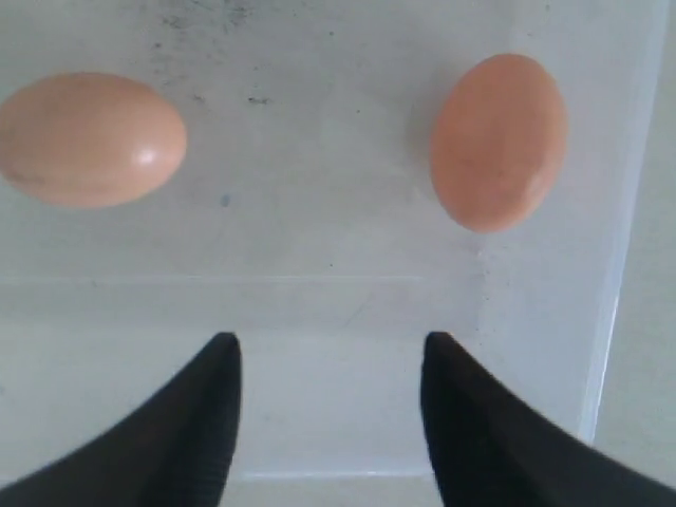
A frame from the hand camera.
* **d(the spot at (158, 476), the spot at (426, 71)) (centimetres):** 16.9
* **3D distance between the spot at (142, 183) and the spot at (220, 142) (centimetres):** 4.9
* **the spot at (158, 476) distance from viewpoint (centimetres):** 6.6
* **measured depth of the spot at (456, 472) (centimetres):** 9.5
